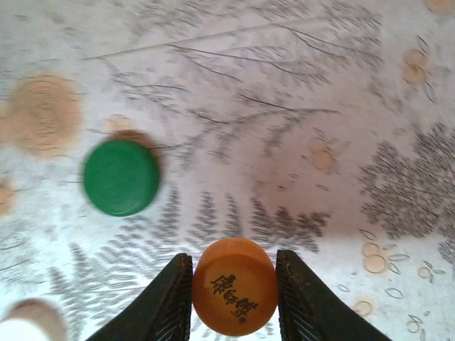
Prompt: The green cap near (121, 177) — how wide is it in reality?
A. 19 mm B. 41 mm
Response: B. 41 mm

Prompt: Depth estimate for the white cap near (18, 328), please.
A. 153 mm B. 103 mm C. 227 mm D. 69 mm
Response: A. 153 mm

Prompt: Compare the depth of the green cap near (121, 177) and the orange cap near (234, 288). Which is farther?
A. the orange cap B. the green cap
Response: B. the green cap

